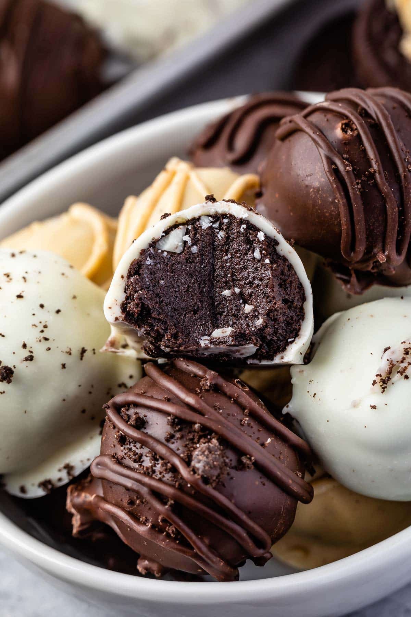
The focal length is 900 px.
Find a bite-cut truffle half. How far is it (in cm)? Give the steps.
Position in the image: (211, 290)
Endpoints: (110, 288), (311, 293)
Span in the image = √((311 − 110)² + (293 − 288)²) = 201 px
Physical span ≈ 3.1 cm
Depth = focal length × physical span / span in the image = 900 × 3.1 / 201 = 13.9 cm
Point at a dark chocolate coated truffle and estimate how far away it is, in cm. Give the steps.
Position in the image: (193, 474)
Endpoints: (97, 457), (312, 496)
Span in the image = √((312 − 97)² + (496 − 457)²) = 219 px
Physical span ≈ 3.2 cm
Depth = focal length × physical span / span in the image = 900 × 3.2 / 219 = 13.2 cm
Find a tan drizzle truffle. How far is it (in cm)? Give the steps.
Position in the image: (178, 197)
Endpoints: (119, 223), (254, 174)
Span in the image = √((254 − 119)² + (223 − 174)²) = 144 px
Physical span ≈ 2.7 cm
Depth = focal length × physical span / span in the image = 900 × 2.7 / 144 = 16.9 cm
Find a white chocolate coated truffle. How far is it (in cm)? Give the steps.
Position in the image: (178, 245)
Endpoints: (115, 271), (311, 295)
Span in the image = √((311 − 115)² + (295 − 271)²) = 197 px
Physical span ≈ 3.0 cm
Depth = focal length × physical span / span in the image = 900 × 3.0 / 197 = 13.7 cm
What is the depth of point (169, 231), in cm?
13.8
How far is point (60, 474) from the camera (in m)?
0.153
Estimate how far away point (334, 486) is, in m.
0.150
